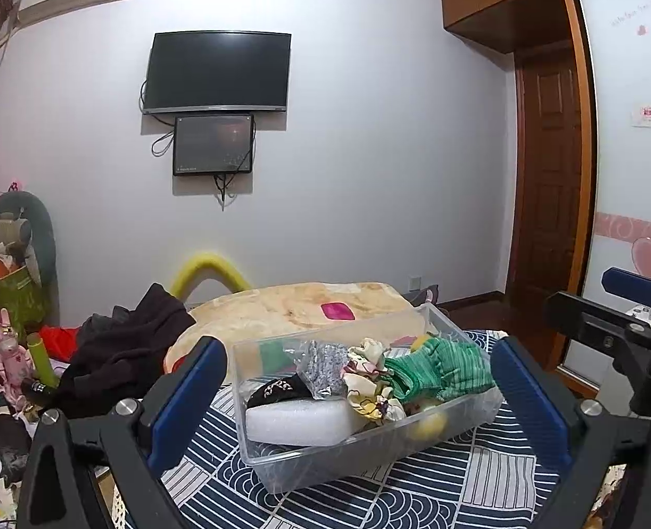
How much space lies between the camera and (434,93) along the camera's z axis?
5.777 ft

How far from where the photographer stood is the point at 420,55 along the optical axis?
1.660 m

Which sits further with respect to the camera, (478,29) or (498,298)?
(498,298)

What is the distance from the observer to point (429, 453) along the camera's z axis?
274mm

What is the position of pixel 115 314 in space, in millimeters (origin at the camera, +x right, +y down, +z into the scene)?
(-706, 172, 896)

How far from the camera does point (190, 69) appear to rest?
125.3 centimetres

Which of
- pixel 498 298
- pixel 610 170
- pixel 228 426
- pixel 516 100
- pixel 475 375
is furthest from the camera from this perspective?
pixel 498 298

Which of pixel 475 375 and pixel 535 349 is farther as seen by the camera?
pixel 535 349

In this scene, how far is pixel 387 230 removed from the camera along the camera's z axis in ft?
6.225

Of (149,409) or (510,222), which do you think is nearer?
(149,409)

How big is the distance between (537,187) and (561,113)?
58.1 cm

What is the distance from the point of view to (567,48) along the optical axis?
4.307ft

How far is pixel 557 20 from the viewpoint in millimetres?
1109

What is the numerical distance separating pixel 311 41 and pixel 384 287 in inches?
54.34

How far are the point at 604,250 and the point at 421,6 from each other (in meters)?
1.884

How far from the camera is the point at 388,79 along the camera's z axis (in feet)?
5.400

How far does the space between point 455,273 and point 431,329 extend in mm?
1944

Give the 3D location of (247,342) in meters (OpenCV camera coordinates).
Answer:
(-0.090, 0.088, 0.350)

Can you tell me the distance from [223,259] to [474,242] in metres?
1.723

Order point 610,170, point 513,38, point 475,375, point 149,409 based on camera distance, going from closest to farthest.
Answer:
1. point 149,409
2. point 475,375
3. point 610,170
4. point 513,38

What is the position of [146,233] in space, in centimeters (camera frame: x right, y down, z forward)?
(-92.4, -14.6, 145.5)

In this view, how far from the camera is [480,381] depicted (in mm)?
248

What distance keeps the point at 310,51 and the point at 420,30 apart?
0.801 m
